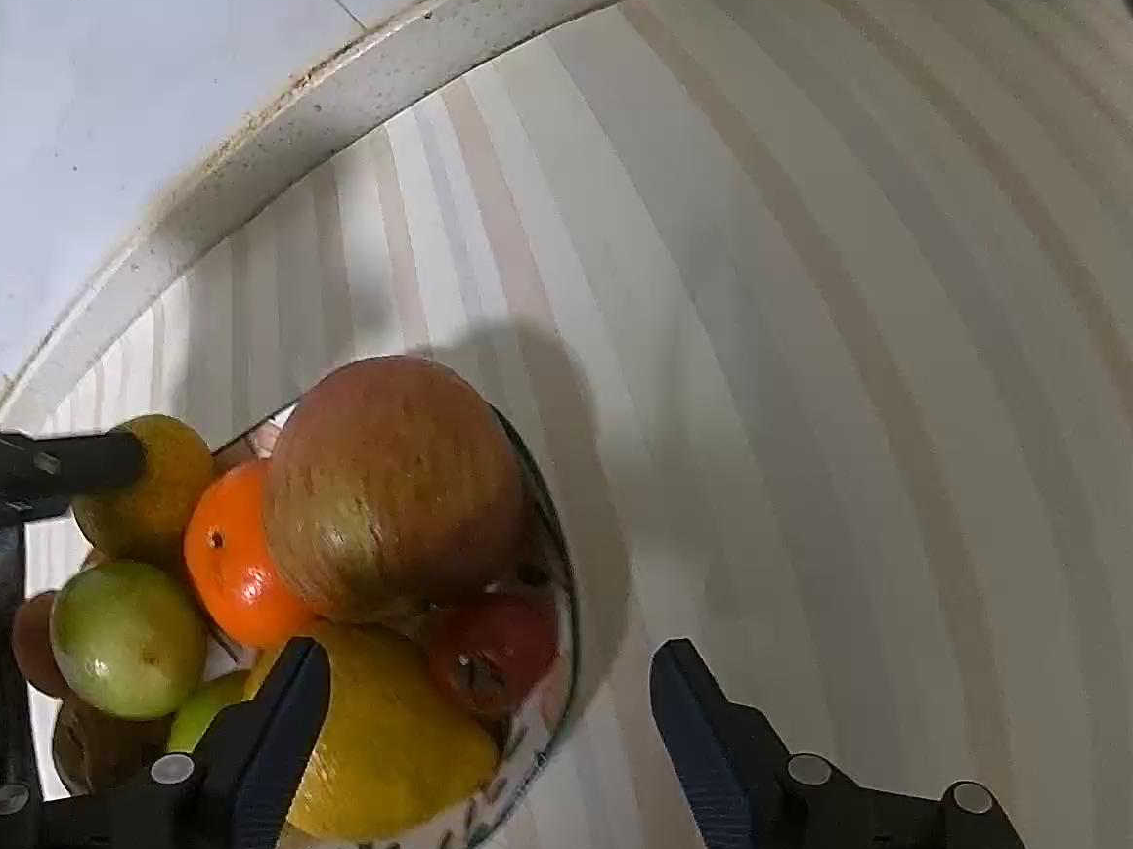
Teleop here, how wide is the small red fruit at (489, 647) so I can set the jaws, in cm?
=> 3 centimetres
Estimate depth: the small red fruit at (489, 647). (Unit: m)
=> 0.14 metres
